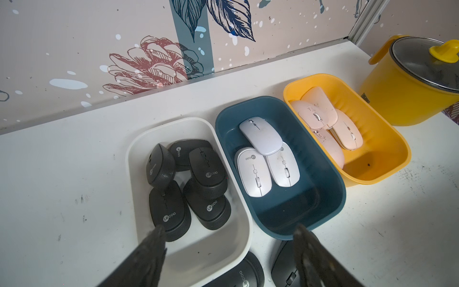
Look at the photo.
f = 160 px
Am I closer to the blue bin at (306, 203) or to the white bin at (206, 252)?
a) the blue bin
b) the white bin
b) the white bin

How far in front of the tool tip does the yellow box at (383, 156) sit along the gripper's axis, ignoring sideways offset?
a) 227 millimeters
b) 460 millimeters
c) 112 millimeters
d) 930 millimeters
a) 227 millimeters

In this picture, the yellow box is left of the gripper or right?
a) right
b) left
a) right

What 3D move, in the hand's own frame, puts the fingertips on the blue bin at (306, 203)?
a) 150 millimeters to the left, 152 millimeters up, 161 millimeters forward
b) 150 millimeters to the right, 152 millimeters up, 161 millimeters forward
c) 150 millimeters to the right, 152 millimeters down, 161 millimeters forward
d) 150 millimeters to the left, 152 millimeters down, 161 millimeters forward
c) 150 millimeters to the right, 152 millimeters down, 161 millimeters forward

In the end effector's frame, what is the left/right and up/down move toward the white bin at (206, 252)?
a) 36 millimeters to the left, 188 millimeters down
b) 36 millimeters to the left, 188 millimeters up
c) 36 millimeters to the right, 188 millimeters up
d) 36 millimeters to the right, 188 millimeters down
a) 36 millimeters to the left, 188 millimeters down

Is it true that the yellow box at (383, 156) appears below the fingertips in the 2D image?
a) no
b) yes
a) no

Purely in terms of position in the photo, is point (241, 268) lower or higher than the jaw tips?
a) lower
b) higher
a) lower

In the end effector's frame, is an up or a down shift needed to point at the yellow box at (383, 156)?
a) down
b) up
a) down

